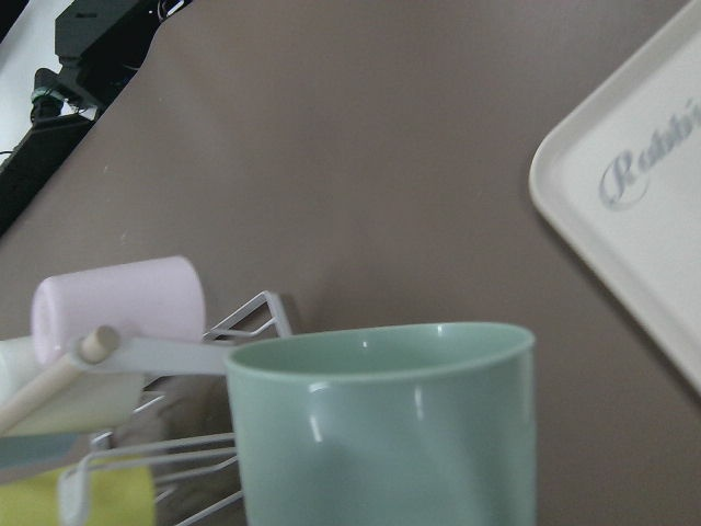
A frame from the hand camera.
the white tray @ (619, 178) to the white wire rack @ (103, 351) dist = 29 centimetres
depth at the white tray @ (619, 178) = 29 centimetres
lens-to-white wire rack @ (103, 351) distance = 25 centimetres
